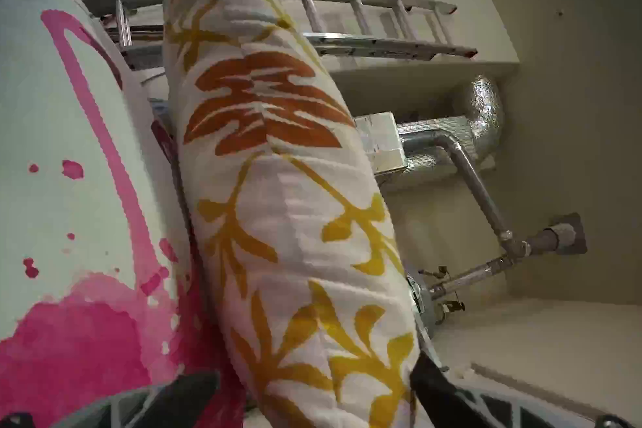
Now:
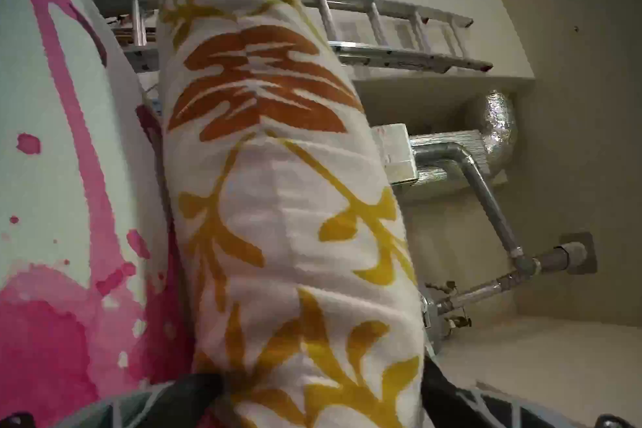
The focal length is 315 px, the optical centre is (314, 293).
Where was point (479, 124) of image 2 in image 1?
[465, 109]
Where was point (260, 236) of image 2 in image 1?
[274, 239]
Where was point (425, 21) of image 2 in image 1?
[408, 9]
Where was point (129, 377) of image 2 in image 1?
[170, 363]
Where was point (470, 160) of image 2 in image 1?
[458, 146]
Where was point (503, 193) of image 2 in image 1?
[491, 177]
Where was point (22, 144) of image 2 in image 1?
[66, 170]
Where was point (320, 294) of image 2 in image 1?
[326, 284]
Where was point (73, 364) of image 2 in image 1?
[130, 349]
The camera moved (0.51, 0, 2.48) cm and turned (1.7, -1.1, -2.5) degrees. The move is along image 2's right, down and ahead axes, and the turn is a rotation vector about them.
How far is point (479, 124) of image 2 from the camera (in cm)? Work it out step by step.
Match in image 1: (465, 109)
Lens distortion: too large to triangulate
Depth ~ 209.6 cm
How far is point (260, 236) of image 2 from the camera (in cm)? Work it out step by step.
Match in image 1: (274, 239)
Lens distortion: small
Without the rotation = (274, 239) rotated by (-1.7, 1.1, 2.5) degrees = (282, 247)
Parallax in x = 282 - 260 = 22 px
Pixels from centre = 282 - 314 = -32 px
Depth = (focal length * move right - pixels from centre * move ahead) / parallax = (315 * 0.51 - (-32) * 2.48) / 22 = (160.65 - (-79.36)) / 22 = 240.01 / 22 = 10.9 cm
